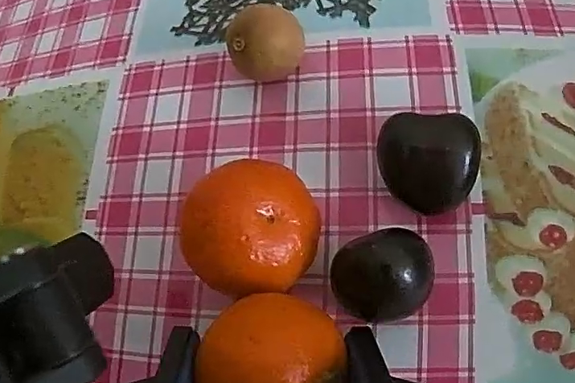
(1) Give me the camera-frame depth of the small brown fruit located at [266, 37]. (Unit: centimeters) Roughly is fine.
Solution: 14
